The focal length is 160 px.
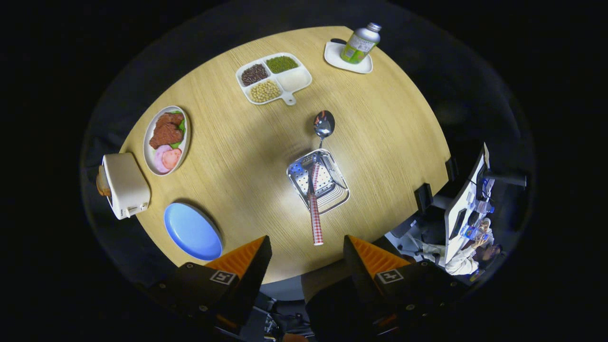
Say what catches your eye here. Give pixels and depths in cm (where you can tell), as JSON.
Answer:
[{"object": "wire cutlery holder", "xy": [321, 180]}, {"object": "round wooden table", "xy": [379, 142], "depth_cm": 32.8}, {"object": "checked-handled fork", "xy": [314, 209]}, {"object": "blue plate", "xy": [193, 231], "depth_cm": 31.3}]

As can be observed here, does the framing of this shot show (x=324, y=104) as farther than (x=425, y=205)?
No

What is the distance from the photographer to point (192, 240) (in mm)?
317

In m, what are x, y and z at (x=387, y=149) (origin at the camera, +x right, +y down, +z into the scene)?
(0.191, -0.077, 0.333)

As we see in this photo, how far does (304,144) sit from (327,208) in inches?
6.64

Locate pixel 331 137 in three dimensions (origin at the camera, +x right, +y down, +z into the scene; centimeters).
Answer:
(5.0, -9.7, 31.7)

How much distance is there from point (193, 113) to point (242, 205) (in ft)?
0.960

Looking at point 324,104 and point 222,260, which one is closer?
point 222,260

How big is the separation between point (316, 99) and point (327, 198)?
0.252m

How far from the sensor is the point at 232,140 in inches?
11.85

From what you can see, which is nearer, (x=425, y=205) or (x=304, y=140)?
(x=304, y=140)

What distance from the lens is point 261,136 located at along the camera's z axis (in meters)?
0.306

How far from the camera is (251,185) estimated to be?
1.044ft

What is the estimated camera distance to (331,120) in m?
0.257

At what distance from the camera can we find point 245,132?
0.989 feet

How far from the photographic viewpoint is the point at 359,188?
0.343m

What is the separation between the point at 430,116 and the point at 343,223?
0.445m

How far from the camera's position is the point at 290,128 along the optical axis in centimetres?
30.8
